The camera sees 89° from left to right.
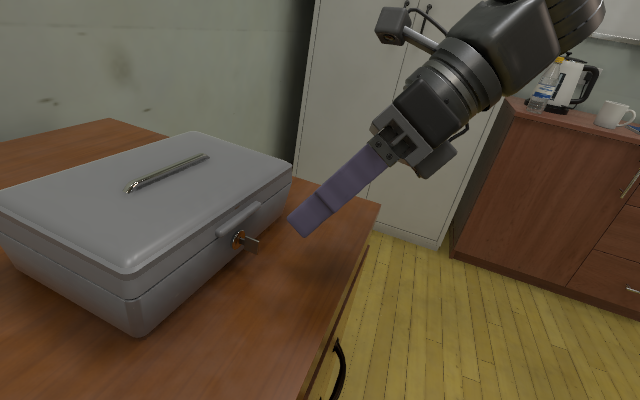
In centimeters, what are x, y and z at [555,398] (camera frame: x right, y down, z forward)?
(81.5, 68.7, 113.1)

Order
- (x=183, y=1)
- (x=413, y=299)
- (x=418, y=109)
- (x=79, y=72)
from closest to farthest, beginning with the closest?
(x=418, y=109) < (x=79, y=72) < (x=183, y=1) < (x=413, y=299)

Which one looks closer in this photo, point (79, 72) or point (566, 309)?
point (79, 72)

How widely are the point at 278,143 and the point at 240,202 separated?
1696 mm

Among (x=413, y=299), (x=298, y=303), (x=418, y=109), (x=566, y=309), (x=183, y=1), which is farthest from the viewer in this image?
(x=566, y=309)

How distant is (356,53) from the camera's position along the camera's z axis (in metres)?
1.499

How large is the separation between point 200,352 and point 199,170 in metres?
0.183

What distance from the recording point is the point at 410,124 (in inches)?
9.41

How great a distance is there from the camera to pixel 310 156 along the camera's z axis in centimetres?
180.1

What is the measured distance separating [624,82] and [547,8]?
1.899m

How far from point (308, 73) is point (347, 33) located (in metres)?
0.260

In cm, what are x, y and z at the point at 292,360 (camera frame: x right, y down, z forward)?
(-2.3, 13.3, 27.1)

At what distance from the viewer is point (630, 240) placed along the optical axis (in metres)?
1.394

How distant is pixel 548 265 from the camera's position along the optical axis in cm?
155.9

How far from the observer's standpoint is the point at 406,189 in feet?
5.538

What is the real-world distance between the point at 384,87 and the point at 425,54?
8.54 inches

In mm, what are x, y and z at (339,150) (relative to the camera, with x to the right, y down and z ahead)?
(103, -261, 1727)

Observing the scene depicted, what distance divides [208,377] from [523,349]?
1.448 metres

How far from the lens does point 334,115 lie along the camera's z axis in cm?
165.7

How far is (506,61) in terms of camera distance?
0.809ft

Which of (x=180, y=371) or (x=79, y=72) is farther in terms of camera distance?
(x=79, y=72)

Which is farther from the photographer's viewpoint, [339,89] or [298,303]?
[339,89]

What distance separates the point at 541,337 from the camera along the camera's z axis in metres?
1.365
